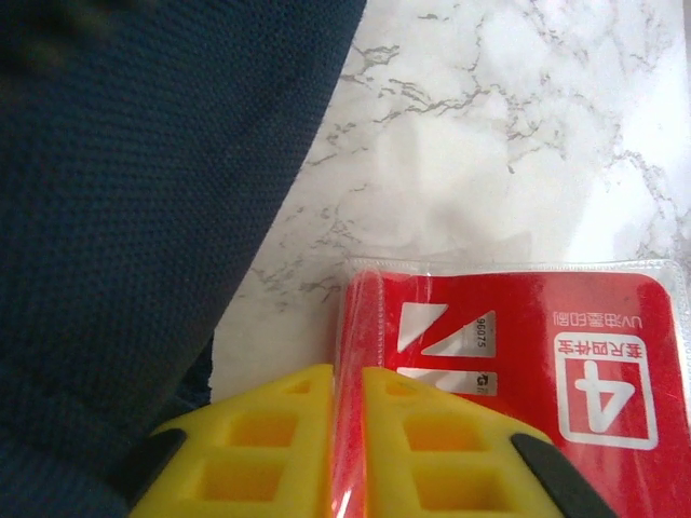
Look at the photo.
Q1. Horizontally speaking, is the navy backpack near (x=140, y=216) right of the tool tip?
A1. No

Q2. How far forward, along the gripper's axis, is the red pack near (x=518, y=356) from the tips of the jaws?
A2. 0.9 cm

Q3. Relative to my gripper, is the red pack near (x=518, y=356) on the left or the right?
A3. Right

